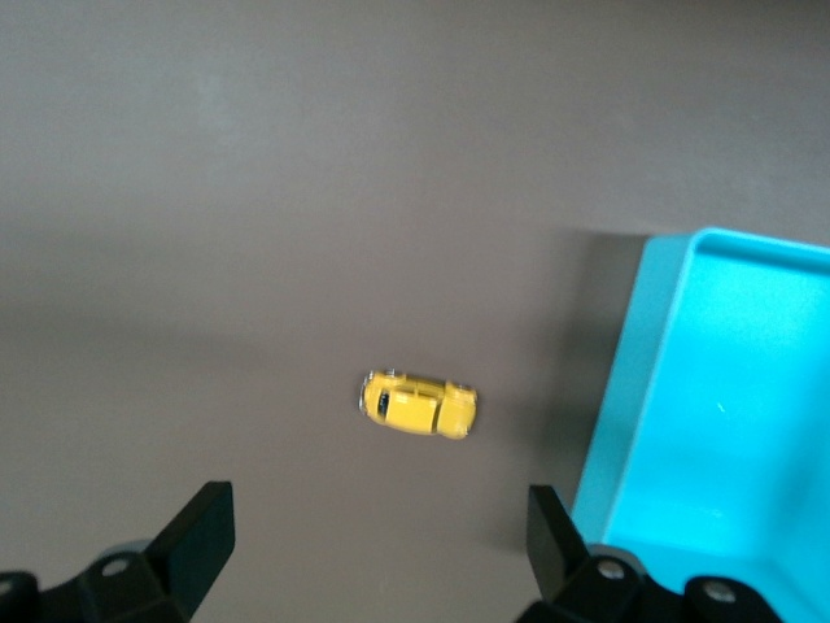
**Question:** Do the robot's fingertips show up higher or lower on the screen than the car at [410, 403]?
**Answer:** Lower.

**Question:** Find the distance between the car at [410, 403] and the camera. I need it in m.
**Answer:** 0.452 metres.

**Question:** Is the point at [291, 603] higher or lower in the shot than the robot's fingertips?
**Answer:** Lower.

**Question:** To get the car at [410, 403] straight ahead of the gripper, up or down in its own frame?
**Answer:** Down.

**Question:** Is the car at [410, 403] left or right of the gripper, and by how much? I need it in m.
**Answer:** 0.007 metres to the right.

